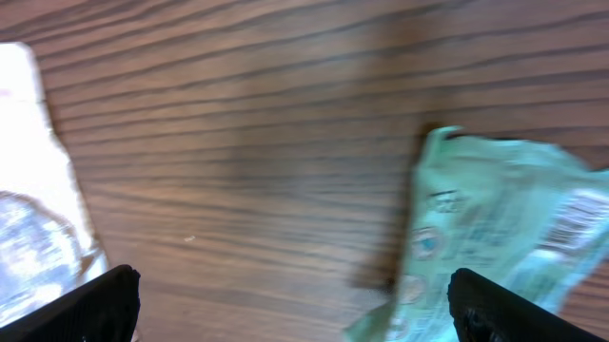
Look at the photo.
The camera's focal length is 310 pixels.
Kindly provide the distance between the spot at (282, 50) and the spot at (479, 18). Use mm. The distance is about 71 mm.
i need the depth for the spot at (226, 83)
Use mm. Maybe 134 mm.
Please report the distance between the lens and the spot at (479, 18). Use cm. Somewhere near 10.4 cm.
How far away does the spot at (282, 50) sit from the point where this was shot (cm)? Its depth is about 12.3 cm.
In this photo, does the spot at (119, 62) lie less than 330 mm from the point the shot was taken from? Yes.
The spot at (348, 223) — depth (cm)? It's 15.1 cm away.
